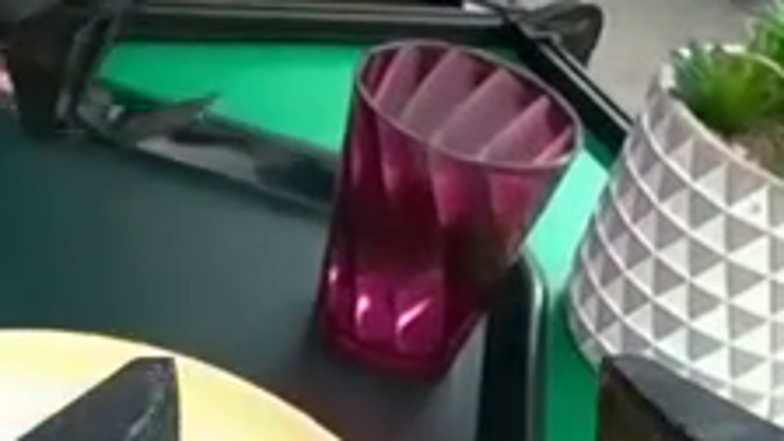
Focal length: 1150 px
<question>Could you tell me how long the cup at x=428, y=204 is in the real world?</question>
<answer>13.6cm.</answer>
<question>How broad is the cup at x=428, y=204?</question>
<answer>7.4cm.</answer>
